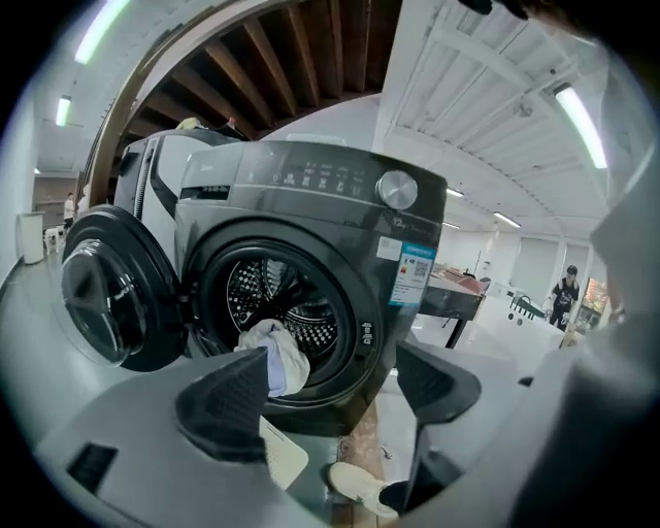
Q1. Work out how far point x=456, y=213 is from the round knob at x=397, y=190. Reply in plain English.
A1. 5659 mm or so.

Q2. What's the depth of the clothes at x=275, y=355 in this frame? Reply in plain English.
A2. Roughly 330 mm from the viewpoint.

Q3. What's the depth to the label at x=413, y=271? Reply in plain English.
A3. 250 mm, roughly.

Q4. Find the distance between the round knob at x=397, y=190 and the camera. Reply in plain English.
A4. About 222 mm from the camera.

